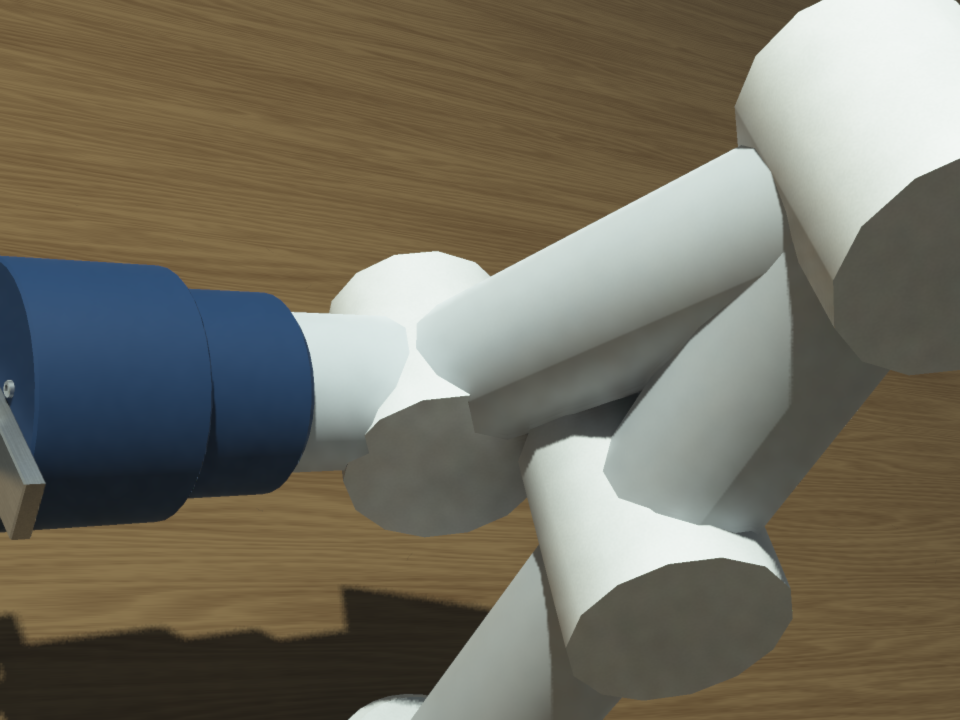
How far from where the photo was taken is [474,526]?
0.495 m

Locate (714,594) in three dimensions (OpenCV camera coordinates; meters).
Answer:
(0.071, 0.071, 0.405)

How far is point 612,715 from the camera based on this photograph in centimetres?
65.6

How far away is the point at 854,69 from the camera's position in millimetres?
339

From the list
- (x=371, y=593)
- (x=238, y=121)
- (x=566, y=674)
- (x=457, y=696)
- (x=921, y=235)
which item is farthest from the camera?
(x=238, y=121)

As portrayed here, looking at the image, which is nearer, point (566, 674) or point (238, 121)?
point (566, 674)

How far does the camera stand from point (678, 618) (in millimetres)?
410

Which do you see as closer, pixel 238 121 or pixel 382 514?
pixel 382 514

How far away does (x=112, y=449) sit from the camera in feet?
1.253

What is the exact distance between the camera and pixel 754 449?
38.2 cm

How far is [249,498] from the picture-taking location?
0.652 m

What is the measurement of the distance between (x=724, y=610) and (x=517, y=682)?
0.278ft

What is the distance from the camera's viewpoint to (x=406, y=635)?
0.633 metres

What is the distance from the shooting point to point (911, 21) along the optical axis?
0.346 meters

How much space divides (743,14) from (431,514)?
4.089 ft

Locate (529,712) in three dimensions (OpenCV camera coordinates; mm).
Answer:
(17, 122, 461)

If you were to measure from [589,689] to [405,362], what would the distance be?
127 mm

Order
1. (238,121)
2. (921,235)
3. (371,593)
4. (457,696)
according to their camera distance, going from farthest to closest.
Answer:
(238,121)
(371,593)
(457,696)
(921,235)

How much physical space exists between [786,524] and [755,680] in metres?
0.148

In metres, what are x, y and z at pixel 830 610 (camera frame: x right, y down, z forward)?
(0.210, 0.150, 0.800)

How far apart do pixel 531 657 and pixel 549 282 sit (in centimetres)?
12.9

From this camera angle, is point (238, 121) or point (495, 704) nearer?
point (495, 704)

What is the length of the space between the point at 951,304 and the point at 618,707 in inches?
14.89
